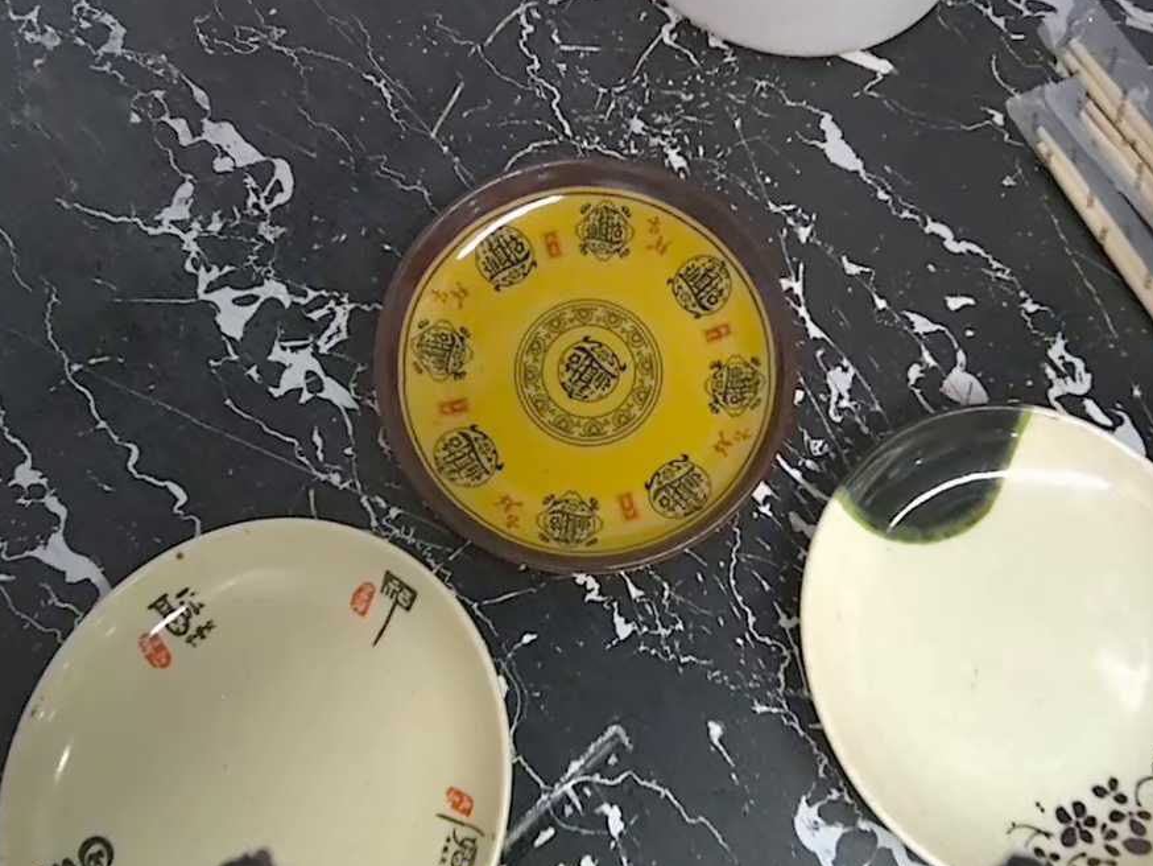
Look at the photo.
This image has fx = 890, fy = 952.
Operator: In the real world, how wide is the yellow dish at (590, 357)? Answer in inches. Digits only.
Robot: 5.8
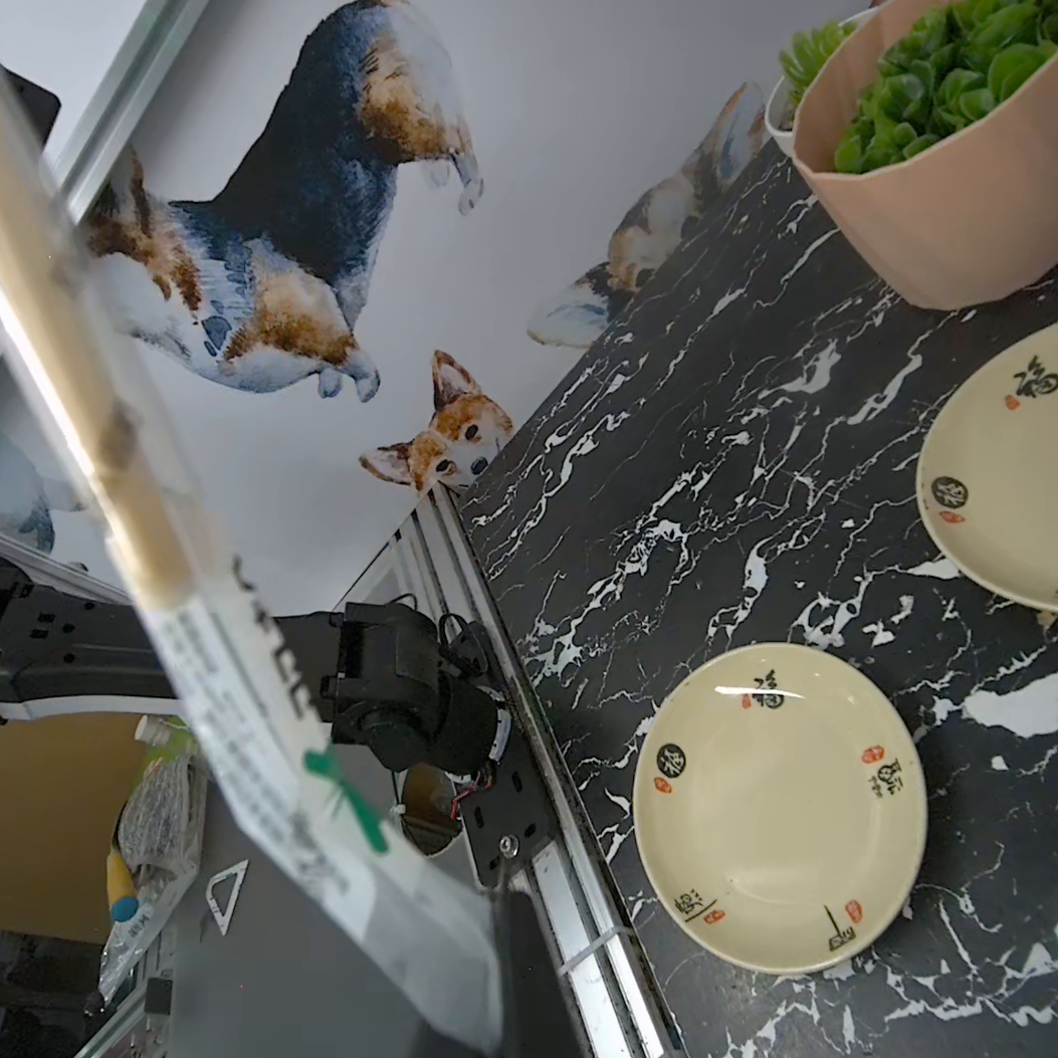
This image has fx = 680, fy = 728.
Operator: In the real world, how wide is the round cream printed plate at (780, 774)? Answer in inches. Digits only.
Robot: 5.8
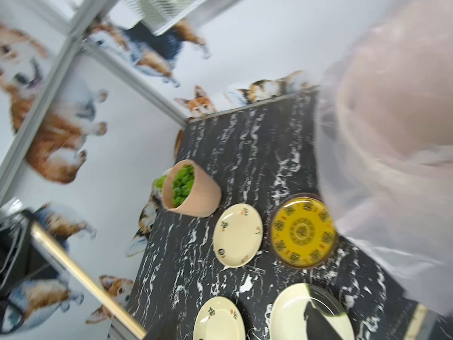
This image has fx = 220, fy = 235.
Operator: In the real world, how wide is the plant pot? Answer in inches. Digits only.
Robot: 6.5
